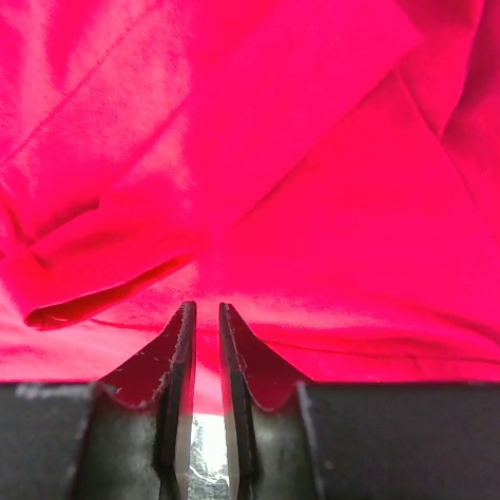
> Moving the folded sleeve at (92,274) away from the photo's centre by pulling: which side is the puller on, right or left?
Left
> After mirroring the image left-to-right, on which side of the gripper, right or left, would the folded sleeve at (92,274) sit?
Right
